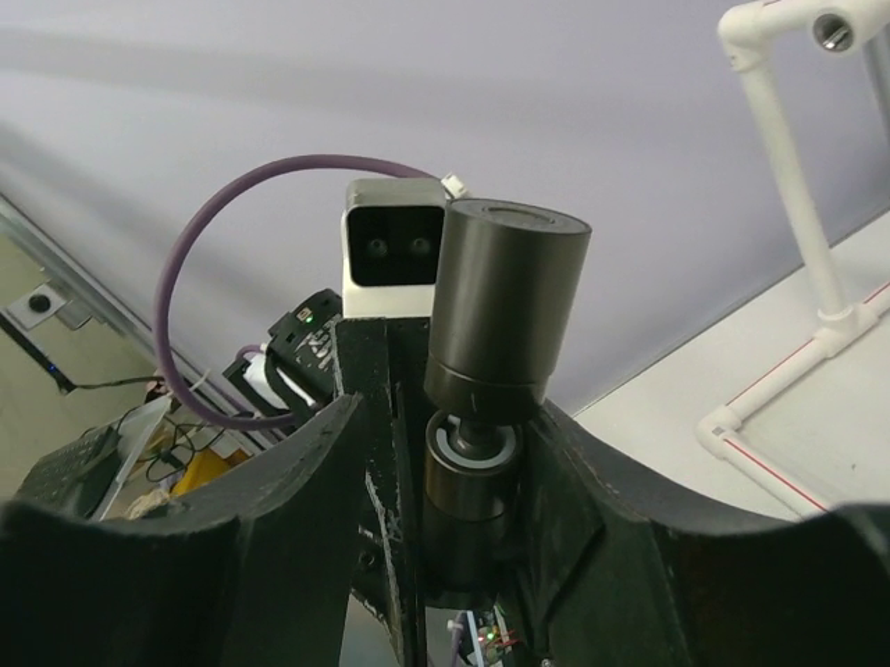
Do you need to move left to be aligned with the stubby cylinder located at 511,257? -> No
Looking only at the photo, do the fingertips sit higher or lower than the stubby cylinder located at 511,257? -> Lower
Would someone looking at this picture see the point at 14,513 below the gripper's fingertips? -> Yes
